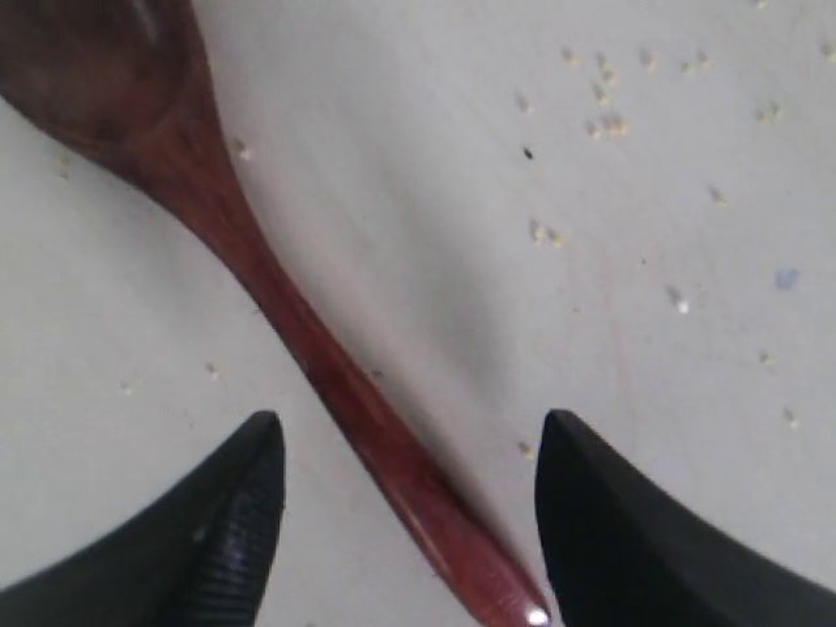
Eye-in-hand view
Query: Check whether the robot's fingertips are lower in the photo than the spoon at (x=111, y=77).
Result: yes
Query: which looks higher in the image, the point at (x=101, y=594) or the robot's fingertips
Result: the robot's fingertips
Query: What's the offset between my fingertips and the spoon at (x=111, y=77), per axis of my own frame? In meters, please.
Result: left: 0.06; up: 0.07; forward: 0.03
